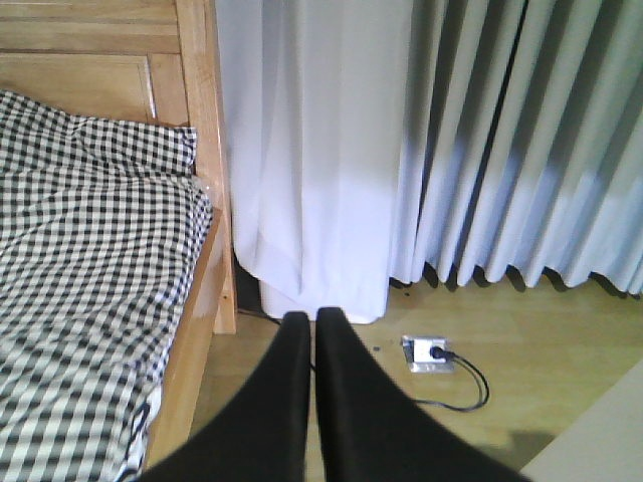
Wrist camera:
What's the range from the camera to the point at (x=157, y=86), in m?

I'd say 1.021 m.

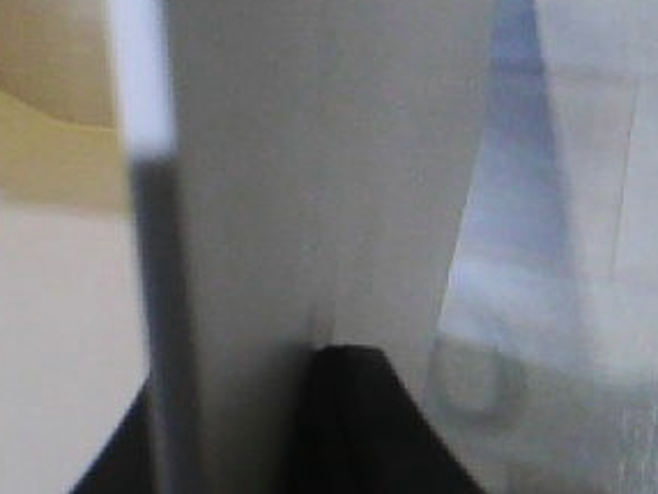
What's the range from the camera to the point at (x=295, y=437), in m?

I'd say 0.113 m.

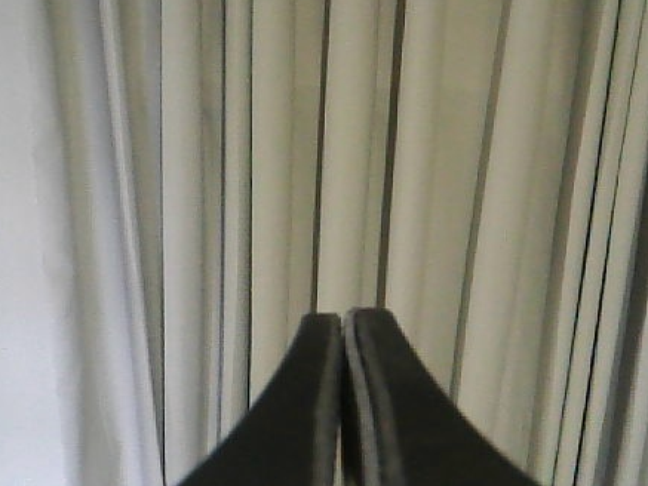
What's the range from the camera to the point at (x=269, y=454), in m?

I'd say 0.078 m.

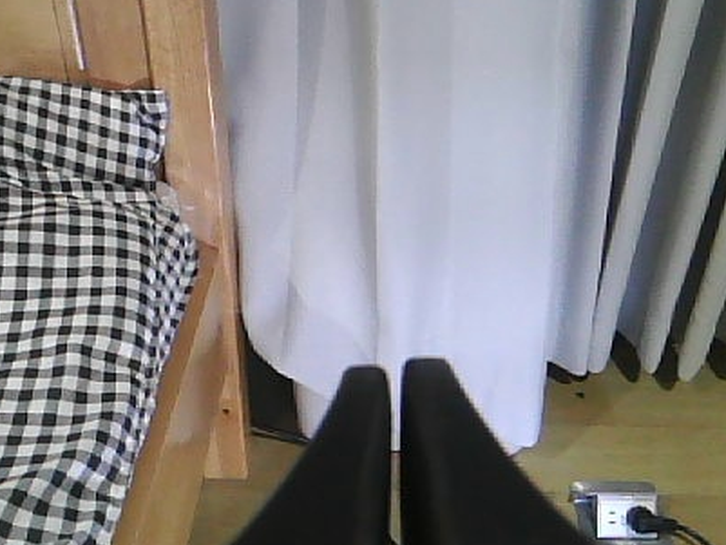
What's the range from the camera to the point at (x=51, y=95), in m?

I'd say 0.935 m.

